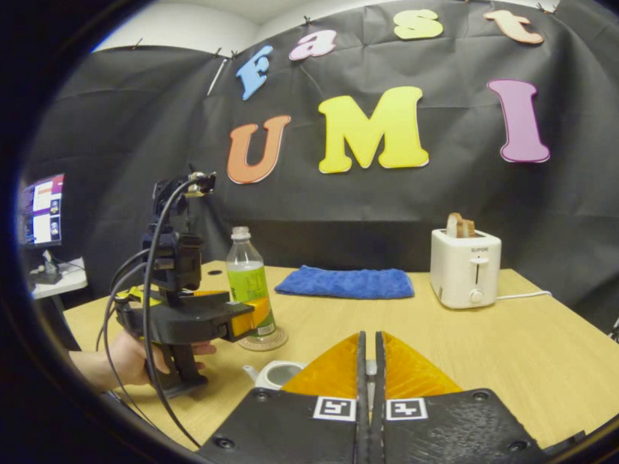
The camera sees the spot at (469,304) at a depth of 0.379 metres.
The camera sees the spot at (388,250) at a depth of 0.693 metres.
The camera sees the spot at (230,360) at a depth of 0.317 metres.
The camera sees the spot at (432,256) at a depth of 0.564 metres.
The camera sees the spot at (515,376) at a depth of 0.159 metres.
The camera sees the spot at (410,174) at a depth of 0.634 metres.
